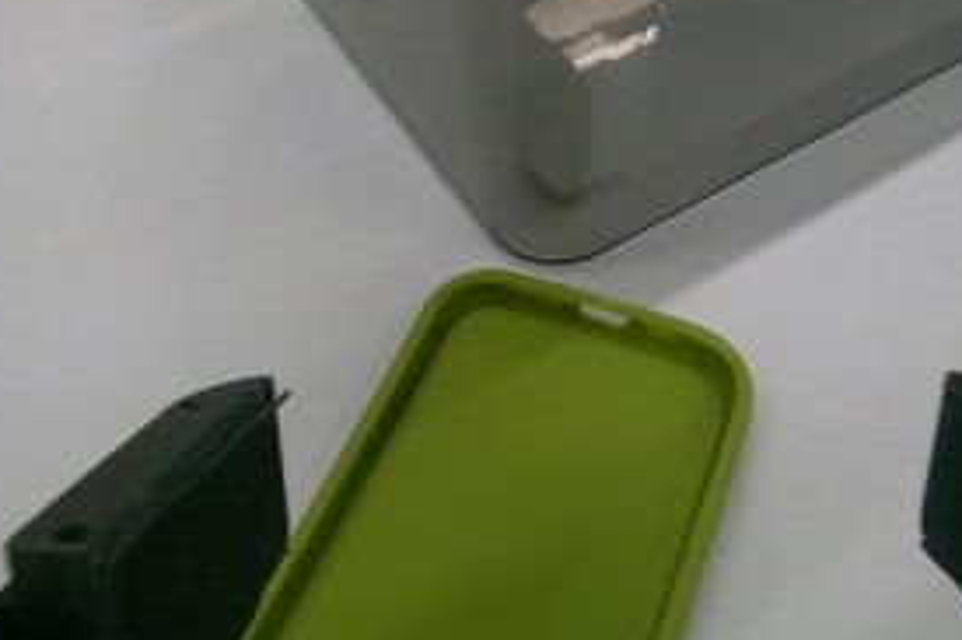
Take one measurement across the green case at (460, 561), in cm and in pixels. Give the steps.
Physical size ≈ 7.8 cm
Edge pixels: (308, 515), (679, 628)
Size in the image = √((679 − 308)² + (628 − 515)²) = 388 px
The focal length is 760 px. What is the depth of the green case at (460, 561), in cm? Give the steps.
Distance from the camera = focal length × physical size ÷ size in the image = 760 × 7.8 ÷ 388 = 15.3 cm
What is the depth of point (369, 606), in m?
0.153
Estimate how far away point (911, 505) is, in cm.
15.8
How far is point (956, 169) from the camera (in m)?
0.204
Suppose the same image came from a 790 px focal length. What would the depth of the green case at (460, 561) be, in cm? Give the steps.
Distance from the camera = focal length × physical size ÷ size in the image = 790 × 7.8 ÷ 388 = 15.9 cm
